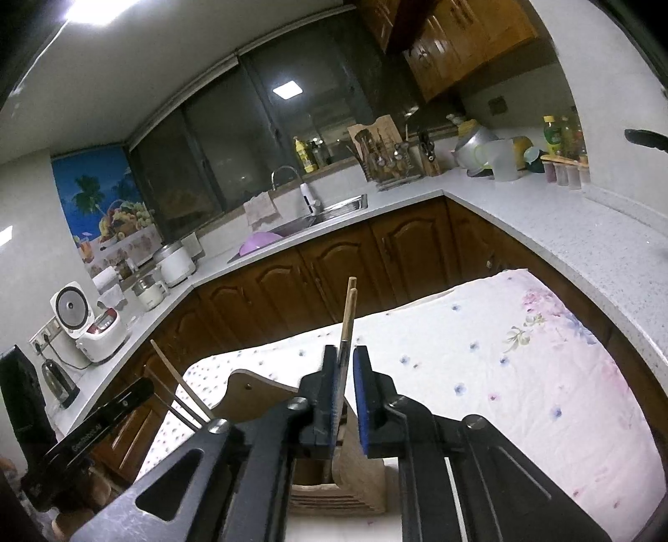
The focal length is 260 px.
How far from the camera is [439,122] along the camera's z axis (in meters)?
1.370

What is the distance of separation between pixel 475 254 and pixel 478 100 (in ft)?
3.569

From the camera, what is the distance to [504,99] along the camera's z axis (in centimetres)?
83.4

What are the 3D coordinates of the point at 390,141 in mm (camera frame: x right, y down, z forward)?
(284, -805, 1248)

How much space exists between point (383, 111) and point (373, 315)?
153.9cm

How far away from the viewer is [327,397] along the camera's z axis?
79mm

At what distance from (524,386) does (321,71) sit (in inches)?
77.89

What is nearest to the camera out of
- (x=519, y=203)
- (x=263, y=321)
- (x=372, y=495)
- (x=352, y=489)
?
(x=352, y=489)

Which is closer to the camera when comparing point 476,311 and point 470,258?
point 476,311

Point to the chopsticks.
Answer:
(348, 317)

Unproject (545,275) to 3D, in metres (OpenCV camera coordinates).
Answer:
(0.399, -0.021, 0.378)

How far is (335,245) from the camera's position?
116.3 cm

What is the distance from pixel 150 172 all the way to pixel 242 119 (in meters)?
1.029

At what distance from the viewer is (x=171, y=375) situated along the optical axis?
39.76 inches

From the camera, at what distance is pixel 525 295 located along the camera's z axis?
0.343m

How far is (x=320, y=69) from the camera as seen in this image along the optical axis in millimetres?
1311

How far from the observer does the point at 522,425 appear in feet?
0.644

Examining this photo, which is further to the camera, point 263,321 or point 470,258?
point 263,321
